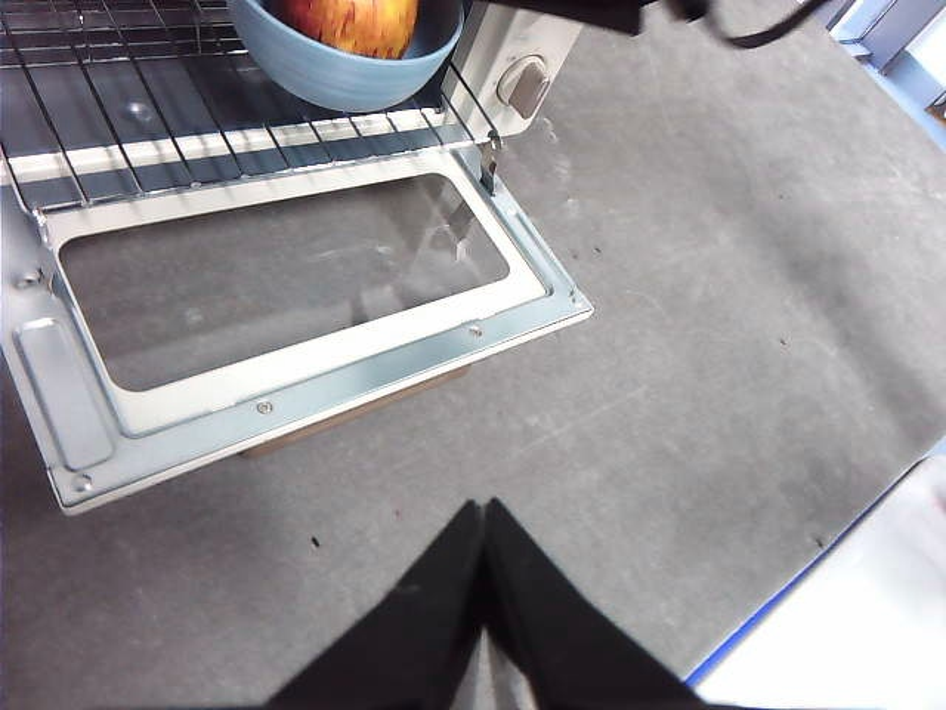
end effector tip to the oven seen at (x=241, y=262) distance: 31.9 cm
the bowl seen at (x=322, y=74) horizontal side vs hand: left
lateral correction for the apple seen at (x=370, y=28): 5.9 cm left
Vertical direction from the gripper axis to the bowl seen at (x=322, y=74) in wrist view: up
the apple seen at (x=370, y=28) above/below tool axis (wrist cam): 10.7 cm up
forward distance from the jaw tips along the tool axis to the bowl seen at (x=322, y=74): 26.2 cm
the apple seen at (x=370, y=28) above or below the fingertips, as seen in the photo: above
